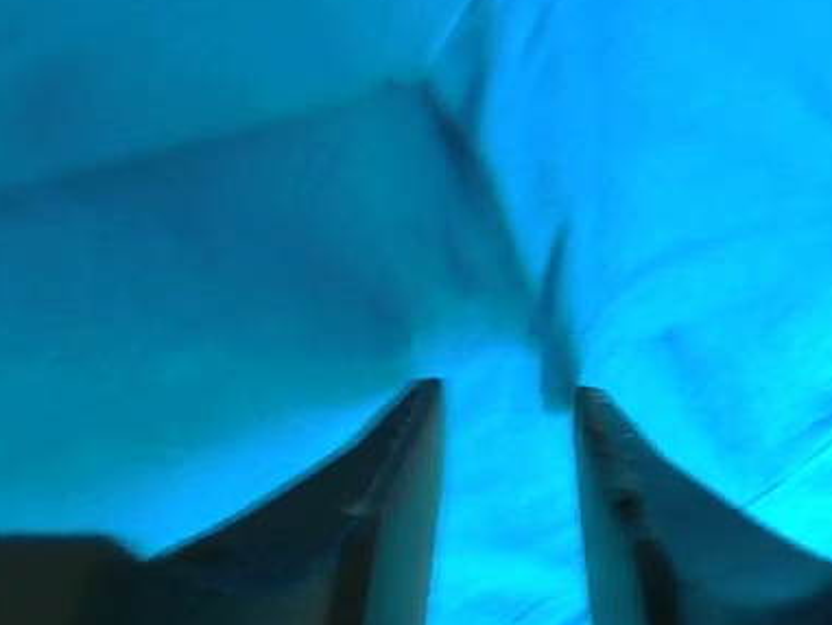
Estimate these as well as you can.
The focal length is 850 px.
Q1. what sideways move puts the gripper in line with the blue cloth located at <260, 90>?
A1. 3.2 centimeters to the left.

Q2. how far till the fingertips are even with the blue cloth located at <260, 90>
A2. 1.0 centimeters.

